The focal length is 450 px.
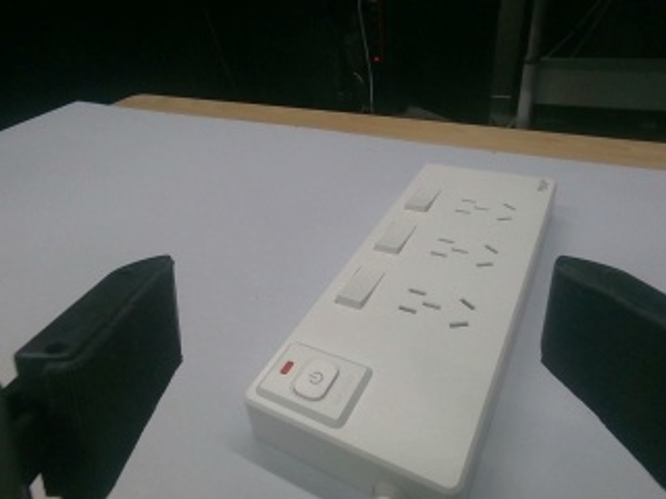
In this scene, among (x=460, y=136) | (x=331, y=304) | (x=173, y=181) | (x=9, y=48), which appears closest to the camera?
(x=331, y=304)

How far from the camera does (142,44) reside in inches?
41.33

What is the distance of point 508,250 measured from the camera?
0.23 meters

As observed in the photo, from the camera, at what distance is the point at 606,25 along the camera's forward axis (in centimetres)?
156.7

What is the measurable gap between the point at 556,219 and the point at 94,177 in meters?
0.39

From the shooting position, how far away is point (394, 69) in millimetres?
2123

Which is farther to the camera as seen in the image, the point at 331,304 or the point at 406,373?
the point at 331,304

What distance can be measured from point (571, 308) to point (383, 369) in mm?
99

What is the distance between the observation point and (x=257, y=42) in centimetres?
147.8

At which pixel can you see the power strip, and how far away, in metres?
(411, 312), 0.202 metres

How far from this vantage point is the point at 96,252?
0.31m

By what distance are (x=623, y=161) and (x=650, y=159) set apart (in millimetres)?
20

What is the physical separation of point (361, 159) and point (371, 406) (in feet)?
0.87

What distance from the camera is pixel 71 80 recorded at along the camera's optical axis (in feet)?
2.89

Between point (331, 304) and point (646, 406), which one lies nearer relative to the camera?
point (646, 406)

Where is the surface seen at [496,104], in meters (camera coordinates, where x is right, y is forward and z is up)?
(0.643, 1.817, 0.571)

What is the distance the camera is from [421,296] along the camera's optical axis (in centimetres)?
21.0

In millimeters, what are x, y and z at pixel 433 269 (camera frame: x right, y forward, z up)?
(49, 225, -10)
